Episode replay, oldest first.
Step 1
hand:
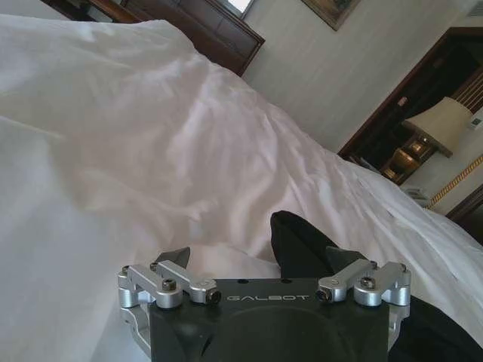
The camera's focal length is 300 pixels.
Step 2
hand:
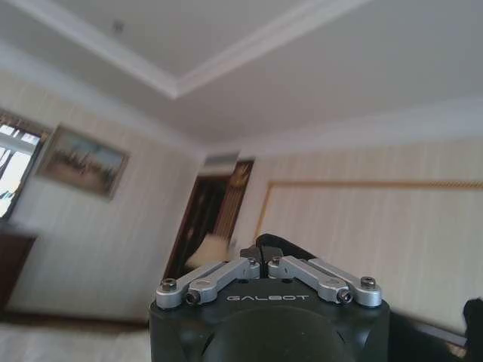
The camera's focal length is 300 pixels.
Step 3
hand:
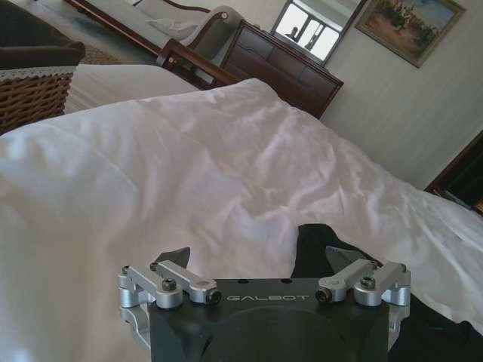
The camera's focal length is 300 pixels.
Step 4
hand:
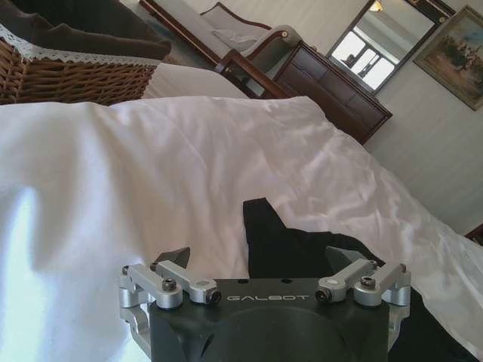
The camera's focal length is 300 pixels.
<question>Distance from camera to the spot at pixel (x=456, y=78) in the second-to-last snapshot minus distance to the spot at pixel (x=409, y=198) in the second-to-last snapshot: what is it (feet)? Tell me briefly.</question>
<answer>It's 5.8 feet farther away.</answer>
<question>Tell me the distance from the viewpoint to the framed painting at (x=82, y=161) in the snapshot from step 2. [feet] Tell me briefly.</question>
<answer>That's 10.8 feet.</answer>
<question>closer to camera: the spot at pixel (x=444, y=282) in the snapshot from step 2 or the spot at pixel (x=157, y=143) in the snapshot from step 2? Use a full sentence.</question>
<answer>The spot at pixel (x=444, y=282) in the snapshot from step 2 is in front.</answer>
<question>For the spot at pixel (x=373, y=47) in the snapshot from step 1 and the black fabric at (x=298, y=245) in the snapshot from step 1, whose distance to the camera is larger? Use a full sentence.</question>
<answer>The spot at pixel (x=373, y=47) in the snapshot from step 1 is more distant.</answer>
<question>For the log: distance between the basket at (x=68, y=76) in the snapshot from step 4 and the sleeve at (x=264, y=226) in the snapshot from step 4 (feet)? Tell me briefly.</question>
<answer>1.1 feet or so.</answer>
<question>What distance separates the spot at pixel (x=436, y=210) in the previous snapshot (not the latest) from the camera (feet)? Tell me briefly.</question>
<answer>I'd estimate 4.4 feet.</answer>
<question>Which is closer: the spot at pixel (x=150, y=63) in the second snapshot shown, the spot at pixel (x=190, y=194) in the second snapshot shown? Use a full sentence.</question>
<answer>The spot at pixel (x=150, y=63) in the second snapshot shown is nearer the lens.</answer>
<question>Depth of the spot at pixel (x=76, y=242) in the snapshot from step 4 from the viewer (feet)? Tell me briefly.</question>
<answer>Approximately 0.6 feet.</answer>
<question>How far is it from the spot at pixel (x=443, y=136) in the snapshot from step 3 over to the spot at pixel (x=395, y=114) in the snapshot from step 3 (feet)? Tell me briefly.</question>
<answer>1.9 feet</answer>
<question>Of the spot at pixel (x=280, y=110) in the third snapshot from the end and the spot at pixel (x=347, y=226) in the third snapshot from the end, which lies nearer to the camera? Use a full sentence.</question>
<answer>The spot at pixel (x=347, y=226) in the third snapshot from the end is closer to the camera.</answer>
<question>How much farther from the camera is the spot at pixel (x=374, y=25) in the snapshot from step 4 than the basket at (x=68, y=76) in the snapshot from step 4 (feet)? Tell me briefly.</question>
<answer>8.6 feet farther.</answer>
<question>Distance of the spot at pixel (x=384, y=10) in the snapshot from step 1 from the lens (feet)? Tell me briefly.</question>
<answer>9.8 feet.</answer>
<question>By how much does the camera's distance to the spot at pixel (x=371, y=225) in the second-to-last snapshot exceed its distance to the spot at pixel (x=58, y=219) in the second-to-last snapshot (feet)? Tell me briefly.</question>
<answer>By about 1.4 feet.</answer>
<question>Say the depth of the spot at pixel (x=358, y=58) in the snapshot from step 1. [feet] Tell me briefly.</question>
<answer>Around 10.4 feet.</answer>
